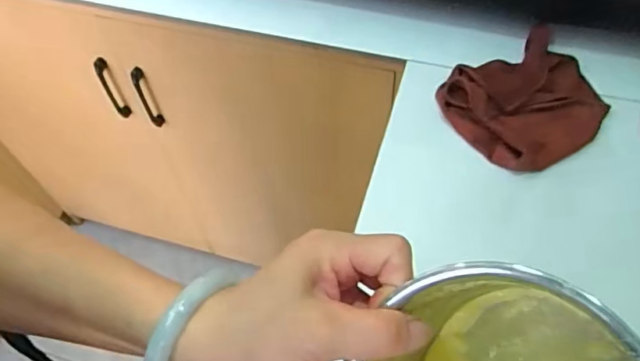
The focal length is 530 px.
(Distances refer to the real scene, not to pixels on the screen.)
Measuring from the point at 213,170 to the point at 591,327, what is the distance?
2.657ft

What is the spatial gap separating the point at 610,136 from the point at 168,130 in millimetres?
709

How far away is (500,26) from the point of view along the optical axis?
2.039ft

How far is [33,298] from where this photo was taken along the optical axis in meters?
0.270

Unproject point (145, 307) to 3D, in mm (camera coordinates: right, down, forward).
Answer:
(-86, 62, 261)

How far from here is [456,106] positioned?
1.801ft

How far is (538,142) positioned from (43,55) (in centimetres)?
77.0

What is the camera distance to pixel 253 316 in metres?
0.241

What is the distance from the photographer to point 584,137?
1.736 feet

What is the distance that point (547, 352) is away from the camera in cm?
30.1

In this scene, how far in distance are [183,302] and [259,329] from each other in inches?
1.81

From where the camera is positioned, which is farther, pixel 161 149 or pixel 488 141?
pixel 161 149

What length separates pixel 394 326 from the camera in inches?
9.48

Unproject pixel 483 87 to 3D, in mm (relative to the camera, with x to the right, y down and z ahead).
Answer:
(171, -98, 555)

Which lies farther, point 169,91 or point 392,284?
point 169,91

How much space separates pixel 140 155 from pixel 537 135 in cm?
73.9

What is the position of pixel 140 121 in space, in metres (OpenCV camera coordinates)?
(-0.318, -0.104, 0.936)

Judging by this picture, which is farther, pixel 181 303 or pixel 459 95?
pixel 459 95

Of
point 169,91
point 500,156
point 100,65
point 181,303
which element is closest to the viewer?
point 181,303

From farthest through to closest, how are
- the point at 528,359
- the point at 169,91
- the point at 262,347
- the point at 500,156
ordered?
the point at 169,91
the point at 500,156
the point at 528,359
the point at 262,347

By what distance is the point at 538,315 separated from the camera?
0.996ft

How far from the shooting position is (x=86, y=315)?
0.267 metres

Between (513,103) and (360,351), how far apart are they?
38.4 centimetres
